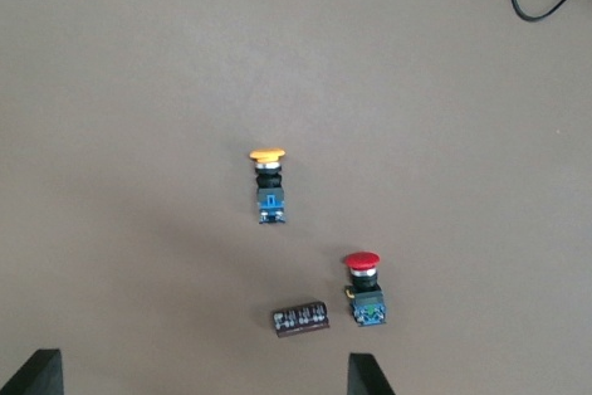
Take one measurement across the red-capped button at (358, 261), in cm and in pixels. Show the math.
Real size ≈ 3.6 cm
Opposite edges: (345, 261), (377, 261)
Apparent size = 377 − 345 = 32 px
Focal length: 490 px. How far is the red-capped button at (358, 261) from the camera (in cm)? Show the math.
Depth = focal length × real size ÷ apparent size = 490 × 3.6 ÷ 32 = 55.1 cm
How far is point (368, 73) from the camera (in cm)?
54.7
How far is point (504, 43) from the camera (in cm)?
53.9
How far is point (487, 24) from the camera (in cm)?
53.8
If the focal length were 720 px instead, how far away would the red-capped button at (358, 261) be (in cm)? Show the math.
Depth = focal length × real size ÷ apparent size = 720 × 3.6 ÷ 32 = 81.0 cm
